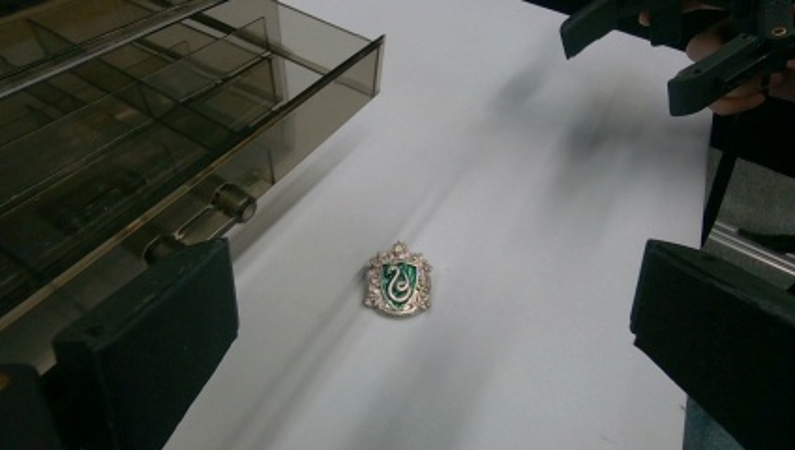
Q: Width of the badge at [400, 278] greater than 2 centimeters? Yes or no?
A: yes
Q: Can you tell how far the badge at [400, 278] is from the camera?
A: That's 0.209 meters.
